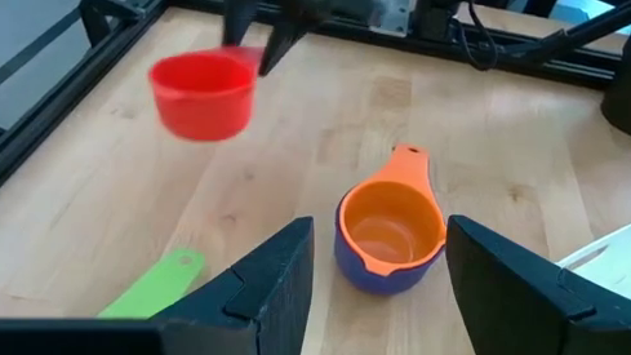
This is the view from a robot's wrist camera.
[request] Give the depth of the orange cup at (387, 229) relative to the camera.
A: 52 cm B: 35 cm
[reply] B: 35 cm
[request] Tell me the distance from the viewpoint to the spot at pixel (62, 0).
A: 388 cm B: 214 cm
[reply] B: 214 cm
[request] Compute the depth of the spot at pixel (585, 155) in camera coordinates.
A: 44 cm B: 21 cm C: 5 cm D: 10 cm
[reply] A: 44 cm
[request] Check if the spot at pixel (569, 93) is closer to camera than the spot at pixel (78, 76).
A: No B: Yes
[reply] A: No
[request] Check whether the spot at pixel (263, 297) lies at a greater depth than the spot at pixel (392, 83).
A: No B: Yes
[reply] A: No
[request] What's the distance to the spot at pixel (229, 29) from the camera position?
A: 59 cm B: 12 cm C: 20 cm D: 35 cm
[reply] D: 35 cm
